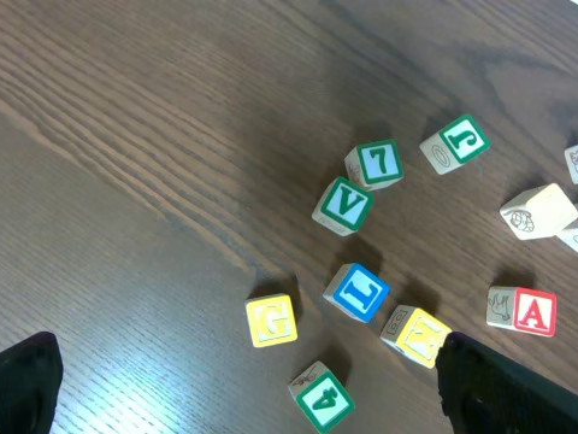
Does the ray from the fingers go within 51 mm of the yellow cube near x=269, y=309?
no
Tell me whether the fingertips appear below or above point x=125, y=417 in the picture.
In the picture, the fingertips are above point x=125, y=417.
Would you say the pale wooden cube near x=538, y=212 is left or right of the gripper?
Going by the photo, right.
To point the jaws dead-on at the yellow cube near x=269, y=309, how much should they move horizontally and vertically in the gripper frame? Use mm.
In the tool frame, pointing the fingers straight at the yellow cube near x=269, y=309 calls for a shift of 16 mm to the right and 98 mm down.
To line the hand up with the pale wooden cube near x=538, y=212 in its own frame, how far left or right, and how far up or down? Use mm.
The gripper should go 212 mm to the right and 48 mm down.
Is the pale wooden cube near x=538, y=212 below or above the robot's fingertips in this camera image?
In the camera image, the pale wooden cube near x=538, y=212 is above the robot's fingertips.
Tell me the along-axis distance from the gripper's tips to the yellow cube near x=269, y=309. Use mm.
Around 138 mm to go.
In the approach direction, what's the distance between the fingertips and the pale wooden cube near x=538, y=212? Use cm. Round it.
18 cm along the approach axis.
